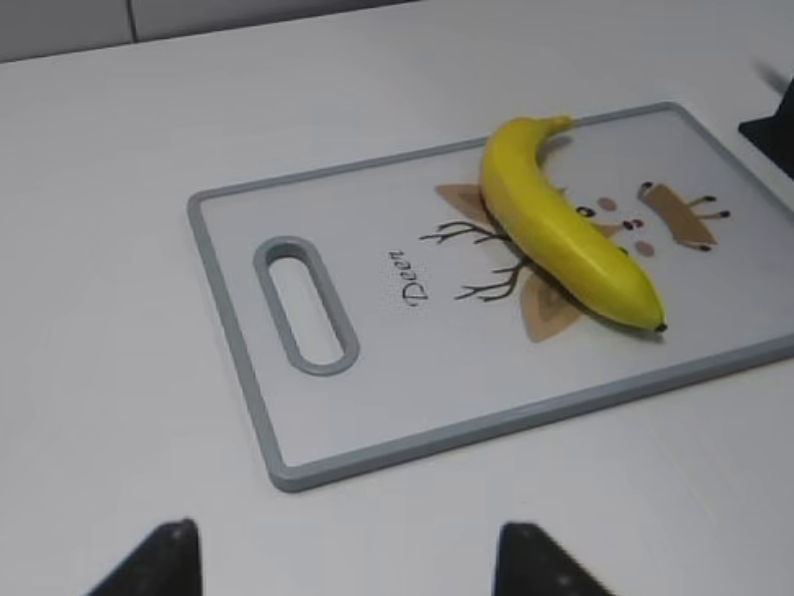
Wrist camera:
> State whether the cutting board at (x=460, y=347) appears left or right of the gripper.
For the cutting board at (x=460, y=347), it's right.
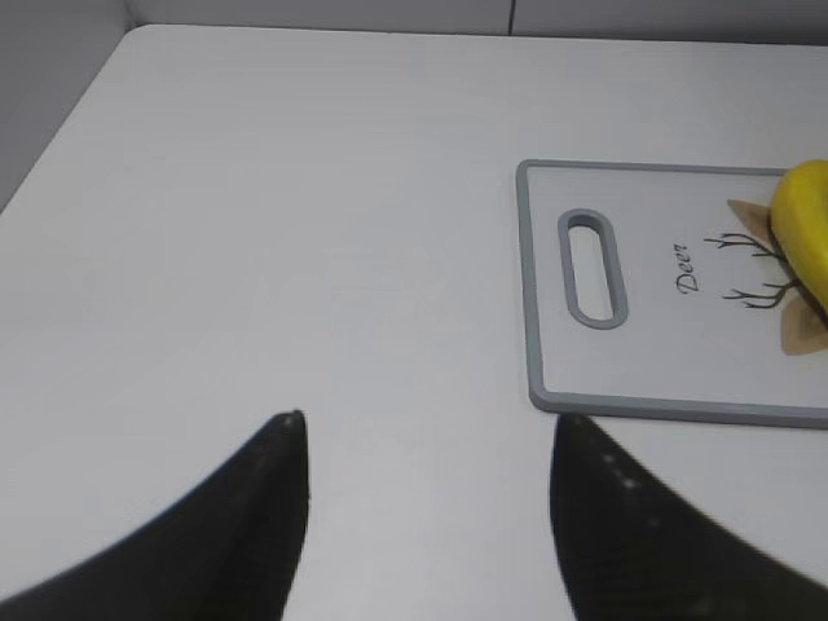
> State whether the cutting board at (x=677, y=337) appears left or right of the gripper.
For the cutting board at (x=677, y=337), it's right.
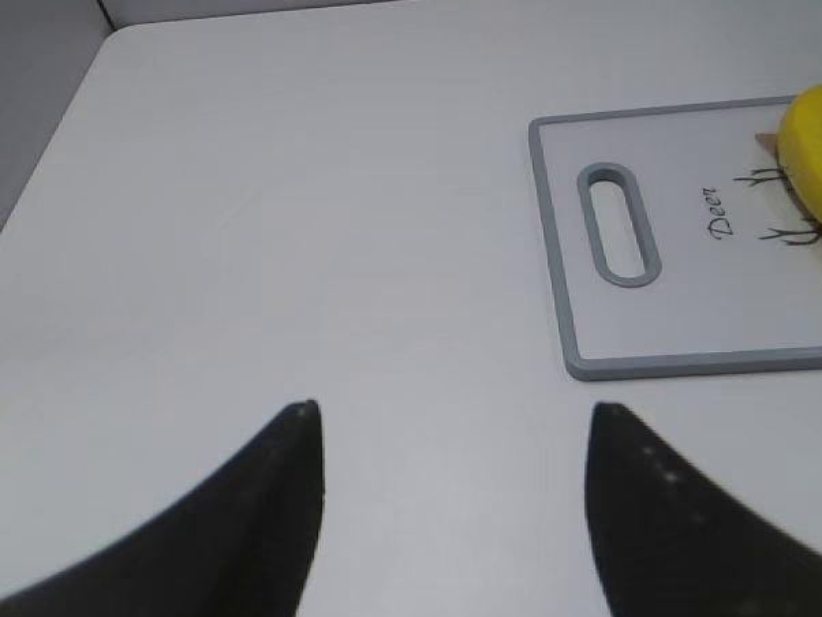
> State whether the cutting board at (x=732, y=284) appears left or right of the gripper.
For the cutting board at (x=732, y=284), it's right.
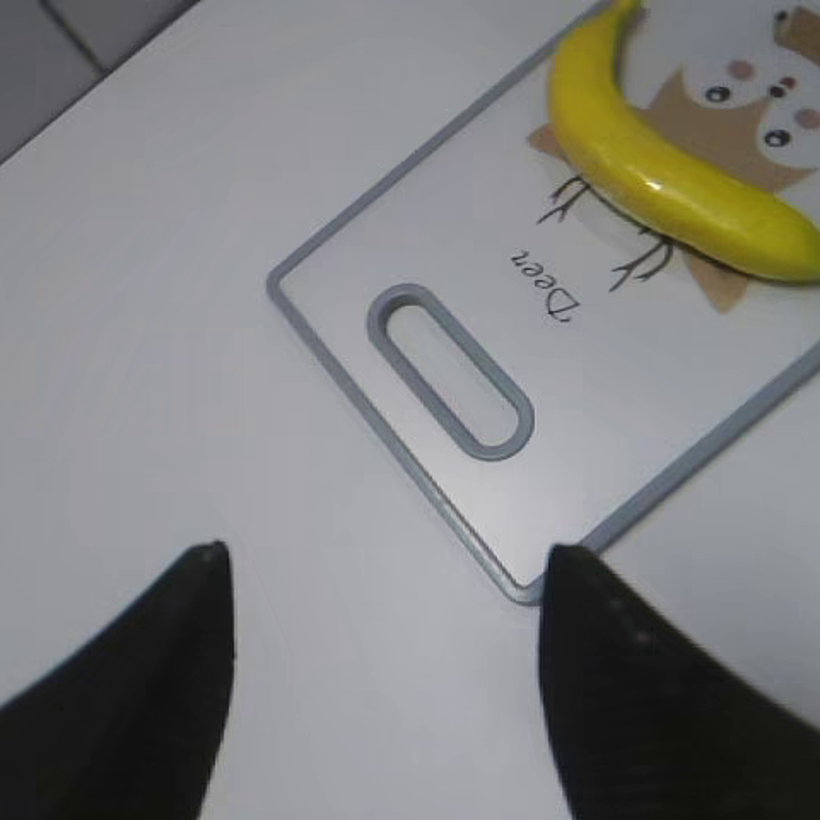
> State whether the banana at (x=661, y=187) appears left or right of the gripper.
For the banana at (x=661, y=187), it's right.
